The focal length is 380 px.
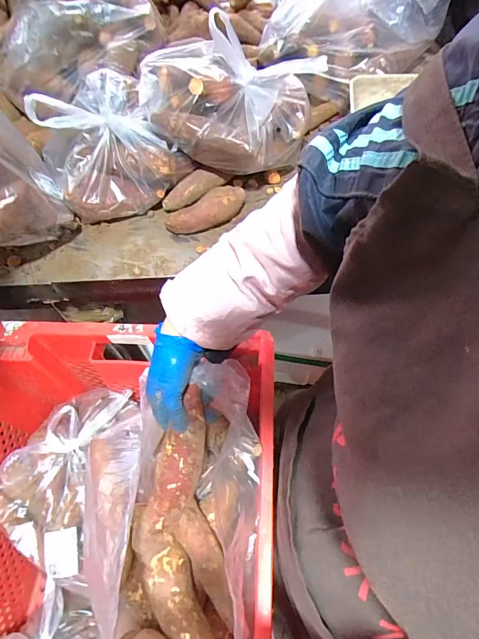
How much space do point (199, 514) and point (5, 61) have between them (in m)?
0.797

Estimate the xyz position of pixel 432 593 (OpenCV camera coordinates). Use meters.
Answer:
(0.079, 0.112, 0.157)

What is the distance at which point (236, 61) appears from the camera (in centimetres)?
53.2

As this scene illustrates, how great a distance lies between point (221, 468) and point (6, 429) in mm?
374

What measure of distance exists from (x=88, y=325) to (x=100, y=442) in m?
0.161

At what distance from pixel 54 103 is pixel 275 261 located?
0.408 m

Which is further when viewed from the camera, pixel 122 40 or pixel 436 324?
pixel 122 40

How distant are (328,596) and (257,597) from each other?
12.8 centimetres

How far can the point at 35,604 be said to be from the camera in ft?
2.065

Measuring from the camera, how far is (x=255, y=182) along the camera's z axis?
26.82 inches

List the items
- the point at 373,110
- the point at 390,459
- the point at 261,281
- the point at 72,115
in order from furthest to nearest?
the point at 72,115
the point at 261,281
the point at 373,110
the point at 390,459

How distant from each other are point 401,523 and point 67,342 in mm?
503

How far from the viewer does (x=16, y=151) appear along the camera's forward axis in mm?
534

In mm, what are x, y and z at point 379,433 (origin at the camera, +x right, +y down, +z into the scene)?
(66, 54, 182)

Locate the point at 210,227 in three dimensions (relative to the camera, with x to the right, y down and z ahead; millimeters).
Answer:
(-48, -151, 630)

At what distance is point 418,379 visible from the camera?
0.176 m

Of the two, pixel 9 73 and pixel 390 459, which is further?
pixel 9 73

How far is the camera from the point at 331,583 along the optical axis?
0.281 meters

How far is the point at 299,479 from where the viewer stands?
345mm

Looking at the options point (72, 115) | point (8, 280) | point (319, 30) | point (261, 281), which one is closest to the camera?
point (261, 281)

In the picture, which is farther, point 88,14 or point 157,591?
point 88,14

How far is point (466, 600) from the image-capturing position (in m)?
0.148

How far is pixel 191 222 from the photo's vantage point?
611 millimetres
